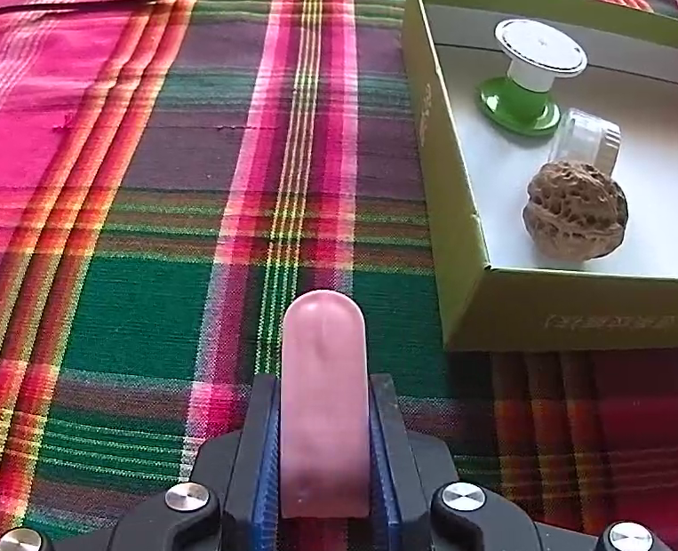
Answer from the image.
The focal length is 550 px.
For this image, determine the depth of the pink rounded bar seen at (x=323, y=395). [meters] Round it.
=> 0.11 meters
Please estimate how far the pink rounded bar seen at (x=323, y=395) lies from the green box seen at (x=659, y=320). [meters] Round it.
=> 0.09 meters
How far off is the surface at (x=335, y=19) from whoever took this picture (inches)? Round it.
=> 9 inches
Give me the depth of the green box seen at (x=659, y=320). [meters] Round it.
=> 0.12 meters
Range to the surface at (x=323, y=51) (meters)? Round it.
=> 0.21 meters
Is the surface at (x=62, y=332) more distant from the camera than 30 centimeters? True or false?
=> false
